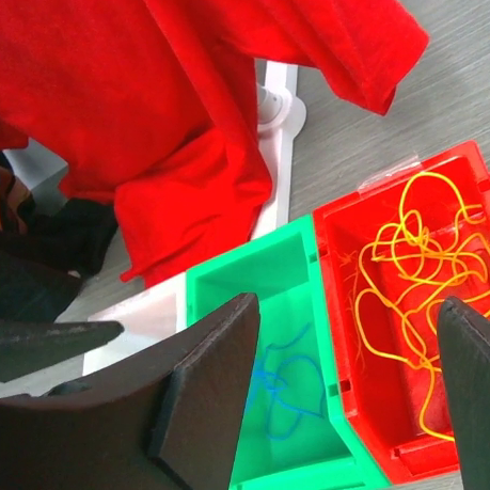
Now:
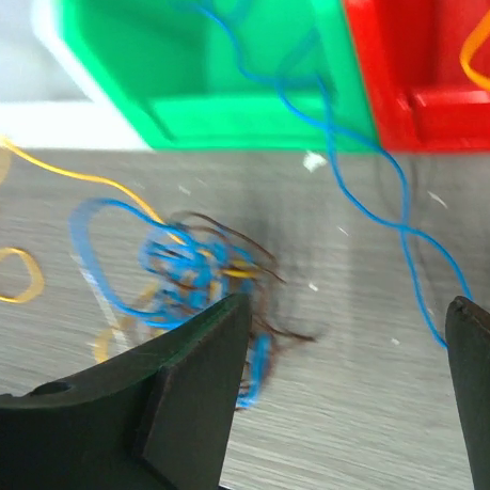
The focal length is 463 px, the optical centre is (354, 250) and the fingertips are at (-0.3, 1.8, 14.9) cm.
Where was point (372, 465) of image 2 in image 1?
out of view
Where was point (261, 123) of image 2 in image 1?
[316, 482]
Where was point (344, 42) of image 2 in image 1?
[351, 433]
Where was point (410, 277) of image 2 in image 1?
out of view
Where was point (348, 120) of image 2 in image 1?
[365, 472]
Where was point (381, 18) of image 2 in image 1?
[368, 417]
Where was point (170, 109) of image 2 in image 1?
[253, 486]
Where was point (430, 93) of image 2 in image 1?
[407, 446]
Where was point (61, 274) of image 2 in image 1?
out of view
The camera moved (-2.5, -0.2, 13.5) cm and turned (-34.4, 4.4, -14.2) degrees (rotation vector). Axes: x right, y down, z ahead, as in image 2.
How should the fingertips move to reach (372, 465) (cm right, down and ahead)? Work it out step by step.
Same point in image 1: out of view, so can't triangulate
Depth by eye: about 23.3 cm
Right of the camera = (x - centre x) * depth / focal length = (372 - 354) * 23.3 / 463 = 0.9 cm
Down from the camera = (y - centre y) * depth / focal length = (465 - 250) * 23.3 / 463 = 10.8 cm
Offset = (right, down, depth) - fingertips = (0.9, 10.8, 23.3) - (-0.3, 1.8, 14.9) = (1.2, 9.0, 8.4) cm
Between the fingers? no
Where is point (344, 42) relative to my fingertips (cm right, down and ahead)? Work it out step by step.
Same point in image 1: (351, 433)
Lens distortion: small
With the camera's turn undone = (351, 433) rotated by (34.4, -4.4, 14.2) degrees = (307, 137)
Parallax in y = 137 - 42 = 95 px
Pixels from centre = 137 - 250 = -113 px
Depth = (focal length * move down - pixels from centre * move ahead) / parallax = (463 * (-0.2) - (-113) * 13.5) / 95 = (-92.6 - (-1525.5)) / 95 = 1432.9 / 95 = 15.1 cm
Right of the camera = (x - centre x) * depth / focal length = (344 - 354) * 15.1 / 463 = -0.3 cm
Down from the camera = (y - centre y) * depth / focal length = (42 - 250) * 15.1 / 463 = -6.8 cm
Offset = (right, down, depth) - fingertips = (-0.3, -6.8, 15.1) - (-0.3, 1.8, 14.9) = (0.0, -8.6, 0.2) cm
Between the fingers? no
